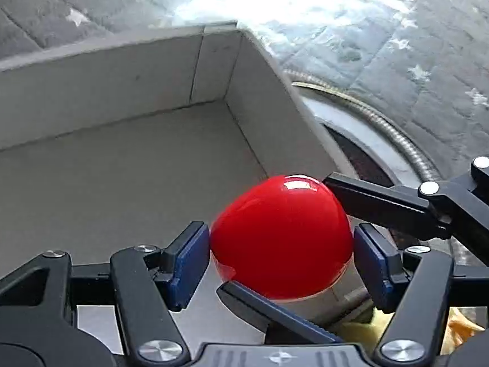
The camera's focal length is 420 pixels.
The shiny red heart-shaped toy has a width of 5 centimeters.
